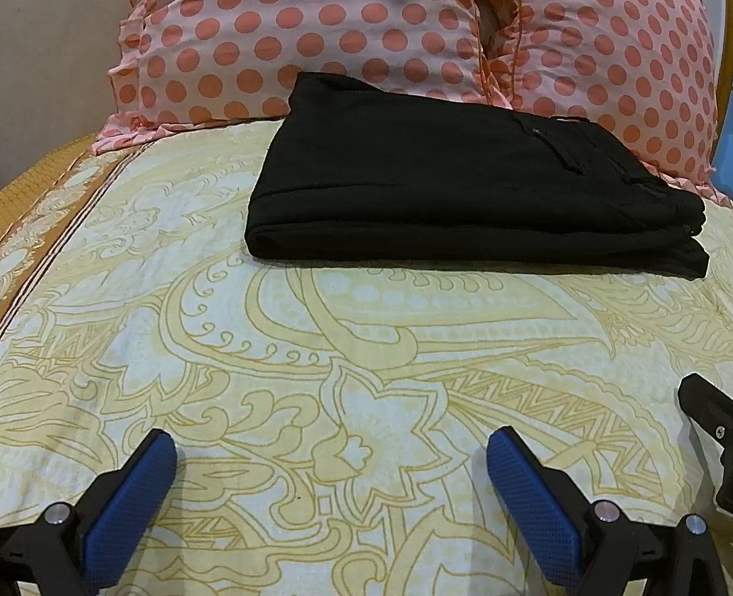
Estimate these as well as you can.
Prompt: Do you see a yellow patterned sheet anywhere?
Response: yes

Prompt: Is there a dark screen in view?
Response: no

